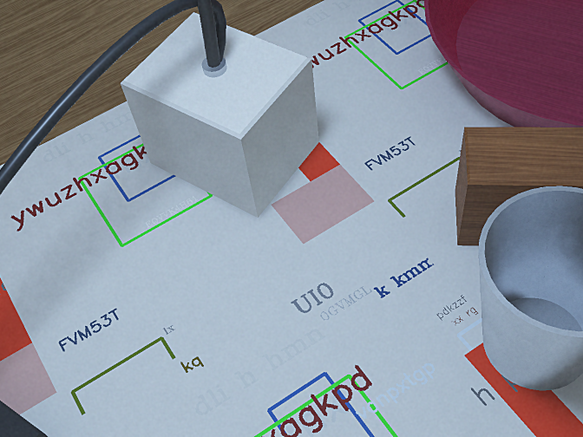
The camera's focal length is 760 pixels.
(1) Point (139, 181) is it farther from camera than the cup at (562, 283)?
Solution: Yes.
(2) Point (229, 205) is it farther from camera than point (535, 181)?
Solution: Yes.
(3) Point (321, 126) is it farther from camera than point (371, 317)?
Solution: Yes.
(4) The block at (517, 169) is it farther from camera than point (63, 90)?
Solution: No.
